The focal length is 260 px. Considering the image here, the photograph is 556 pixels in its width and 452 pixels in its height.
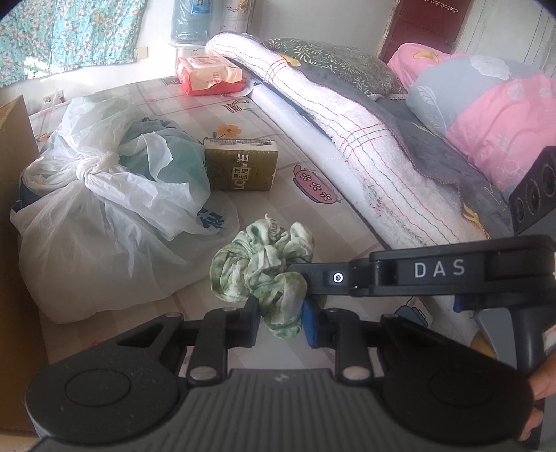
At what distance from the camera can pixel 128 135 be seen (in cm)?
17.5

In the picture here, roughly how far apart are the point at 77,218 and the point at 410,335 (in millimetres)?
198

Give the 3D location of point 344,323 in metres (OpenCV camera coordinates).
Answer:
(0.024, 0.032, 0.091)

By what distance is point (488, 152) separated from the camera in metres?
0.376

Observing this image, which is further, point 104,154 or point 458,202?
point 458,202

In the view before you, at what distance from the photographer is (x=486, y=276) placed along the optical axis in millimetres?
72

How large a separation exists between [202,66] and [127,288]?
0.446 m

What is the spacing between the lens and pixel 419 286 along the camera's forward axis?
0.088m

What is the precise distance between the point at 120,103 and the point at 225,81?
0.303 m

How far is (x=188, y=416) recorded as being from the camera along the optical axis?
0.044 metres

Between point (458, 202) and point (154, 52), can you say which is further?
point (154, 52)

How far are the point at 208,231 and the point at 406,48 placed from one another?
86.2cm

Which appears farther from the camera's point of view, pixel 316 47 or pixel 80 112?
pixel 316 47

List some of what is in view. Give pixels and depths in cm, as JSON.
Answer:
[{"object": "green scrunchie", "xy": [263, 268], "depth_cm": 14.5}]

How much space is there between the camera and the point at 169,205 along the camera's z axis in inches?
6.29

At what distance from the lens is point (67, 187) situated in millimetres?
131

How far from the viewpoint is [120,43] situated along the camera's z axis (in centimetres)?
107.9

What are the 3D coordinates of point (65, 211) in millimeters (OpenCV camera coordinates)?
(-143, -18, 127)
